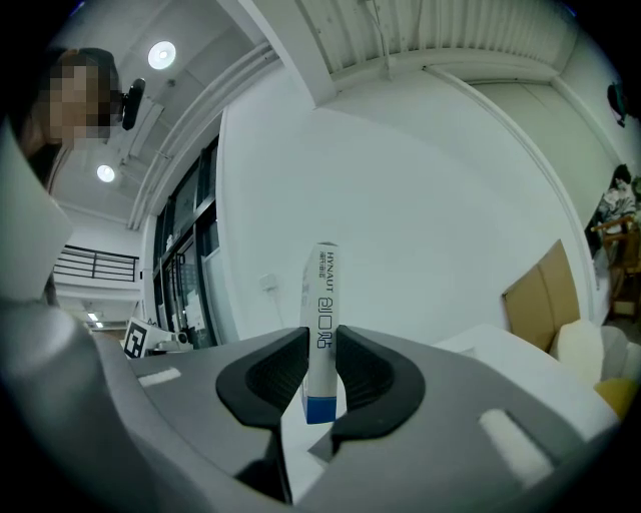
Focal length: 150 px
Operator: Give me the depth of the spot at pixel <331, 204>. Give it in centimeters.
Robot: 77.5 cm.
Operator: please estimate depth for the spot at pixel <425, 216>
Give it in centimeters.
Robot: 60.4 cm.
Operator: Is the spot at pixel <391, 238> less than 90 cm away from where the picture was taken?
Robot: Yes.
Operator: What's the as-the-crow-flies distance from the spot at pixel <239, 215> to the spot at pixel <250, 129>? Give it in centimeters.
Robot: 104.2 cm.
Operator: The spot at pixel <250, 129> or the spot at pixel <239, 215>: which one is farther away from the camera?
Robot: The spot at pixel <250, 129>.
Operator: Need the farther of the spot at pixel <362, 137> and the spot at pixel <463, 275> from the camera.
Robot: The spot at pixel <362, 137>.
Operator: Give an estimate of the distance between the spot at pixel <391, 238> and the spot at pixel <425, 216>. Give it in centimeters.
Robot: 19.2 cm.
